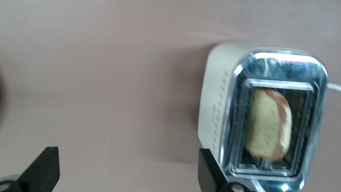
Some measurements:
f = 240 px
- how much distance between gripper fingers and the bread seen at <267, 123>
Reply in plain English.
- Roughly 27.5 cm.
